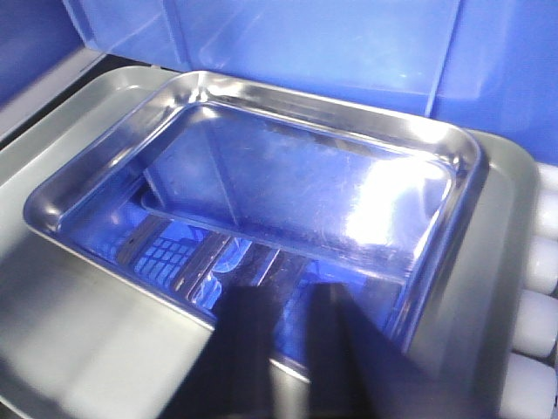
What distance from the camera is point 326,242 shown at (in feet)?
0.876

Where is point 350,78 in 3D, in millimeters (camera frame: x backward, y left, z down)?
(-304, -49, -82)

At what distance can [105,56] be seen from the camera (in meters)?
0.399

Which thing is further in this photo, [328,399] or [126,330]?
[126,330]

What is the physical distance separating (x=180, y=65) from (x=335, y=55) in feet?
0.467

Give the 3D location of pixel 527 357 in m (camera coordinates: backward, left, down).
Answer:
(-0.197, -0.112, 0.074)

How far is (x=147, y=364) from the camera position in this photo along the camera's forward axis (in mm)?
221

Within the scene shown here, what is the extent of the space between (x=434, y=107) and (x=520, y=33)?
0.228ft

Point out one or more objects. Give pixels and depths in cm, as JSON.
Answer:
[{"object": "larger silver tray", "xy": [78, 350], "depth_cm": 23.1}, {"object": "small silver tray", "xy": [287, 201], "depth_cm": 29.2}, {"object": "blue bin wall", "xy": [305, 43], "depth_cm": 29.7}]

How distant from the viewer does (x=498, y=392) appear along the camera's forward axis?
0.188m

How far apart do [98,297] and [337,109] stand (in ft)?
0.660

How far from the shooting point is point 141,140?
13.33 inches

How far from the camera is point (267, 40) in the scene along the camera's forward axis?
12.19 inches

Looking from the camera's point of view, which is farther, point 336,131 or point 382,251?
point 336,131

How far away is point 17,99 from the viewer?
37.5 centimetres

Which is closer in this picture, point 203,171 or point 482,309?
point 482,309

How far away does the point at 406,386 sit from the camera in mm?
69
